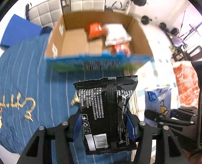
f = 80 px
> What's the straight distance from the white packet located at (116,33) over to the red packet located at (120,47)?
Roughly 68 millimeters
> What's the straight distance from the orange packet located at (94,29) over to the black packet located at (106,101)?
Roughly 339 millimeters
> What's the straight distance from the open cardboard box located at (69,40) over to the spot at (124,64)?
Roughly 271 millimeters
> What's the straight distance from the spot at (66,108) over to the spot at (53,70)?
Roughly 160 millimeters
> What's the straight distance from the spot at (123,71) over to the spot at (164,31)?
Roughly 2725 millimeters
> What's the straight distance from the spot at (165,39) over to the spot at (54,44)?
Roughly 2522 millimeters
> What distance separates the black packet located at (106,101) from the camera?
Roughly 94 millimeters
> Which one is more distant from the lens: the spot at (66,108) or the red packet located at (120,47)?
The red packet located at (120,47)
